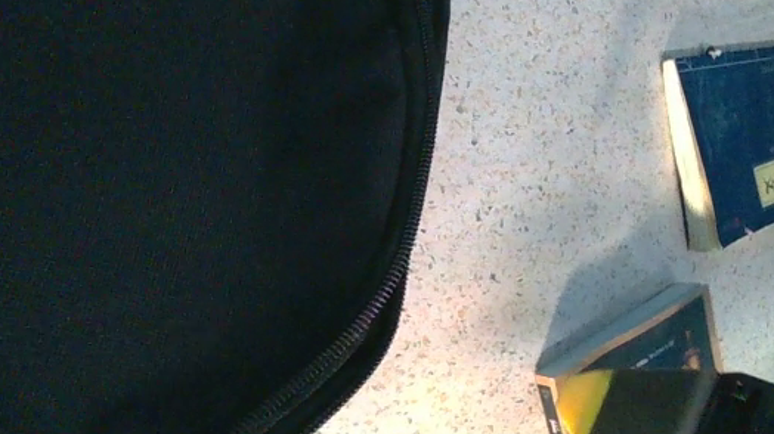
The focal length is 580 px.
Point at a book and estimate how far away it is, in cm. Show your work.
Pixel: (751, 163)
Endpoints: (726, 49), (762, 226)
Apparent size = √((762 − 726)² + (226 − 49)²) = 181 px
True size ≈ 13.0 cm
Distance = focal length × true size ÷ apparent size = 580 × 13.0 ÷ 181 = 41.7 cm
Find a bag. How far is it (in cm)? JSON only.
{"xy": [186, 107], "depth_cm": 20.0}
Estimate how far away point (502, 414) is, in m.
0.29
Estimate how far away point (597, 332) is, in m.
0.34
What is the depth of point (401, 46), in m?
0.25
